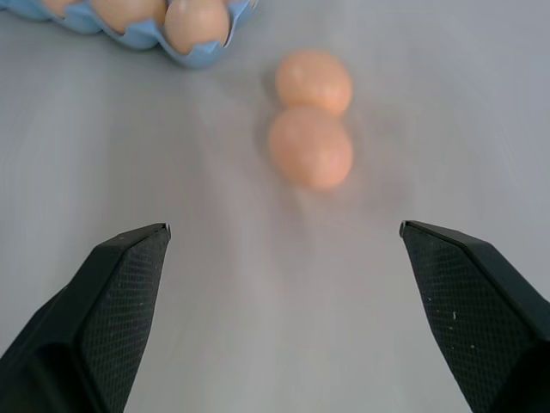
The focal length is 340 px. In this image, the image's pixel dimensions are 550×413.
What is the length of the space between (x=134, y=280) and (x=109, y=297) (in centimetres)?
1.2

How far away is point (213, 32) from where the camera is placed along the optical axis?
0.716 ft

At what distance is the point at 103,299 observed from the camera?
0.062 meters

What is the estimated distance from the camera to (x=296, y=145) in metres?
0.196

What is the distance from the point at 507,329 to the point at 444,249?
23 mm

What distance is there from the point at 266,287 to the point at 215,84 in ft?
0.484

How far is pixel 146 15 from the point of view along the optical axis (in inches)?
8.90

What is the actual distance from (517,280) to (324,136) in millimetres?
142

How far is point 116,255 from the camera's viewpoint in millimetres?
72

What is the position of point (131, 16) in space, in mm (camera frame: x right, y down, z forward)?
(-91, -124, 220)

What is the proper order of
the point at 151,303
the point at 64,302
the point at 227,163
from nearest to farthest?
the point at 64,302 < the point at 151,303 < the point at 227,163

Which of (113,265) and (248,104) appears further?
(248,104)

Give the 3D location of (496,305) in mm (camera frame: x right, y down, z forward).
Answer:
(42, 18, 62)

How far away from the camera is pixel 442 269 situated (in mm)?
80

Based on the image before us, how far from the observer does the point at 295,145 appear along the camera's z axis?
0.196 m

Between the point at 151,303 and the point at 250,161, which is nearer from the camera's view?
the point at 151,303

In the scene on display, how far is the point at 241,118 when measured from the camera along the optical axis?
0.734 feet

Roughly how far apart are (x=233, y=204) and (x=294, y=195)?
35 millimetres

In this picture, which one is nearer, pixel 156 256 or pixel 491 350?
pixel 491 350

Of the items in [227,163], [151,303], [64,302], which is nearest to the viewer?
[64,302]

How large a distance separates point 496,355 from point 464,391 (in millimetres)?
14

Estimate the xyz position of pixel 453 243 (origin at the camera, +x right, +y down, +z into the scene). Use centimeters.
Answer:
(4.2, 0.9, 7.8)

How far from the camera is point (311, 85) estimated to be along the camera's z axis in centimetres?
20.5
